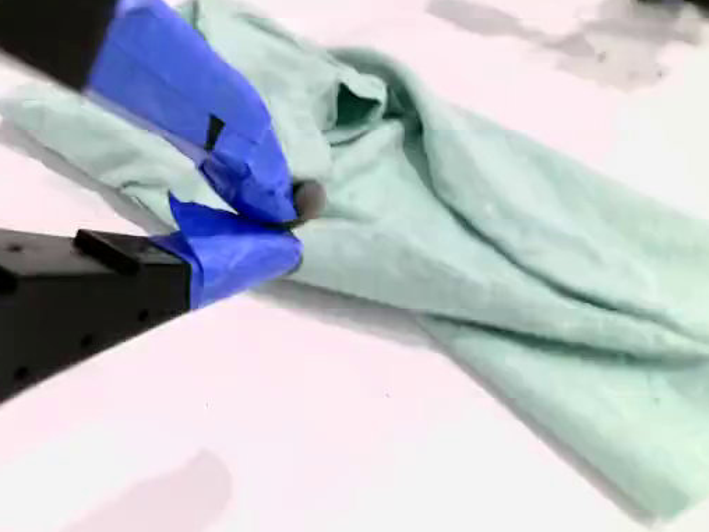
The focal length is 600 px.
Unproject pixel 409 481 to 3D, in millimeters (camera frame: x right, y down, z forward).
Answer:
(15, 63, 163)

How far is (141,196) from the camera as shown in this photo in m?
0.221

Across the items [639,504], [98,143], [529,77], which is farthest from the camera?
[529,77]

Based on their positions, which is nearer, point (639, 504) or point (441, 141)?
point (639, 504)

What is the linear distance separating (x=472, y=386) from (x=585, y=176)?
0.353 ft

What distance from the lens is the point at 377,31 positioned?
36.3 centimetres

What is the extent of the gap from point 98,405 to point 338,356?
70mm

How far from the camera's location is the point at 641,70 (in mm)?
354

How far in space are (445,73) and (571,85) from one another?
0.070 m

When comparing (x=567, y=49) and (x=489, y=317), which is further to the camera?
(x=567, y=49)

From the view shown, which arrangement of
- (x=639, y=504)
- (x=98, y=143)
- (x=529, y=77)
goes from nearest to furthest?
(x=639, y=504)
(x=98, y=143)
(x=529, y=77)

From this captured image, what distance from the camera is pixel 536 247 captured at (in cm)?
21.2

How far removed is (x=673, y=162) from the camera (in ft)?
0.933

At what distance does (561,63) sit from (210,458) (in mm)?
310

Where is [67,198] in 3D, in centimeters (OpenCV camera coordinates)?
(-10.8, -2.8, 22.9)

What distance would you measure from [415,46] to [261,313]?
9.11 inches

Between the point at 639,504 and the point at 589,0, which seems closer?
the point at 639,504

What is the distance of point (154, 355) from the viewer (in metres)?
0.185

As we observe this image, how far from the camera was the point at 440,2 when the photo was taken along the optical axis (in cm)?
40.6

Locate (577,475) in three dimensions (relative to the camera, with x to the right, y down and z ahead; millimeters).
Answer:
(61, 63, 168)

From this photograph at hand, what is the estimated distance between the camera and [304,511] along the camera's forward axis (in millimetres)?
155

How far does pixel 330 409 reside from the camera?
0.176m
